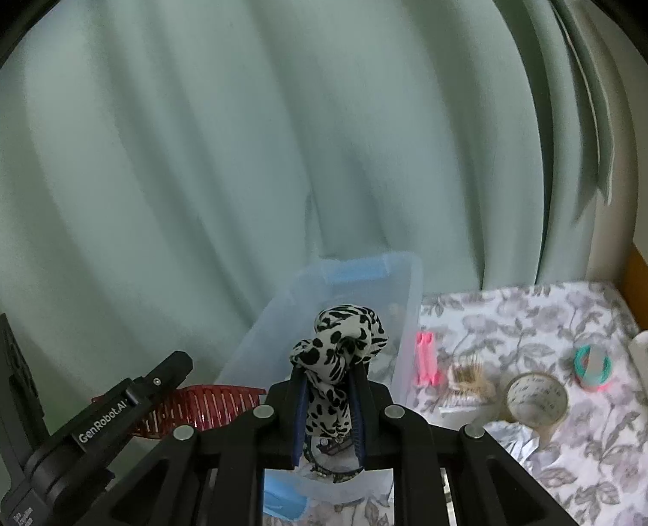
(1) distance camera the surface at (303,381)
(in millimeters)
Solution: 93 millimeters.
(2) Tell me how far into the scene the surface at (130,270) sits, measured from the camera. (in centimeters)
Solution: It's about 30 centimeters away.
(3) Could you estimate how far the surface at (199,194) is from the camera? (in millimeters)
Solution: Roughly 391 millimeters.
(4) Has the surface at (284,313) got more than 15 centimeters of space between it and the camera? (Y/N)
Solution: Y
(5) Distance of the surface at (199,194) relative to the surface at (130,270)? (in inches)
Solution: About 7 inches apart.
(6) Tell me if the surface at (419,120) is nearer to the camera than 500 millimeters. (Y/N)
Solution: Y
